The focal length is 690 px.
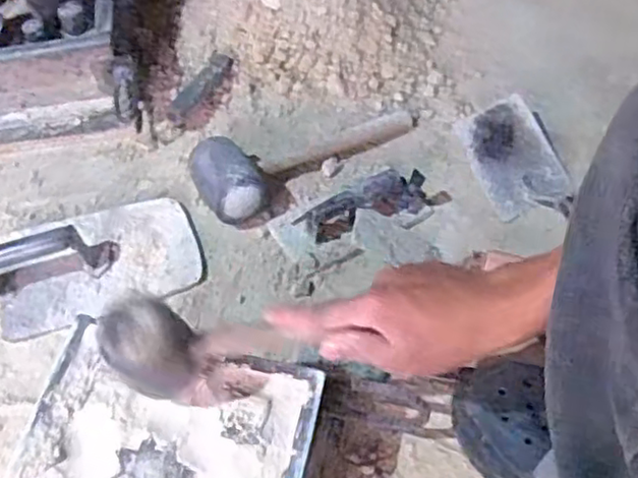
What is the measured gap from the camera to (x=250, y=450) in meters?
0.528

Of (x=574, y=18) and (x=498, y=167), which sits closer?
(x=498, y=167)

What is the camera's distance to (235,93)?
36.26 inches

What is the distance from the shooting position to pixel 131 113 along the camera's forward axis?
2.858 feet

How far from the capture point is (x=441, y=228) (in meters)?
0.822

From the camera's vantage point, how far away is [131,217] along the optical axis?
0.805 metres

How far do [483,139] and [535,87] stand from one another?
0.177 meters

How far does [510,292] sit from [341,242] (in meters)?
0.363

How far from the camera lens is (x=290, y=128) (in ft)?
2.937

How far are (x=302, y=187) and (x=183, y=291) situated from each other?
19.7 centimetres

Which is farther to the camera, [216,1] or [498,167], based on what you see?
[216,1]

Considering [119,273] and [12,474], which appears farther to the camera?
[119,273]

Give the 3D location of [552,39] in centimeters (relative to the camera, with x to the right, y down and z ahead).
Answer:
(33.6, -28.9, 101.7)

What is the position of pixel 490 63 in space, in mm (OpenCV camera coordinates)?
(238, -244, 974)

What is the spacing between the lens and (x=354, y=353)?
1.596ft

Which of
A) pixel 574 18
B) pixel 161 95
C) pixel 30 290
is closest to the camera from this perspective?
pixel 30 290

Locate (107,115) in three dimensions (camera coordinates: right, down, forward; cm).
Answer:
(-27.5, -16.1, 88.0)

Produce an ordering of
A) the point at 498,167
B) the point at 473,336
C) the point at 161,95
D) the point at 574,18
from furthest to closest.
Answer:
the point at 574,18, the point at 161,95, the point at 498,167, the point at 473,336

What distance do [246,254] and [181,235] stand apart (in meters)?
0.080

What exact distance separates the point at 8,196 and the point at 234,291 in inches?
12.78

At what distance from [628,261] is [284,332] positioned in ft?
0.943

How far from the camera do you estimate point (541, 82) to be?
96.5 centimetres

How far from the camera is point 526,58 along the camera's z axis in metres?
0.990
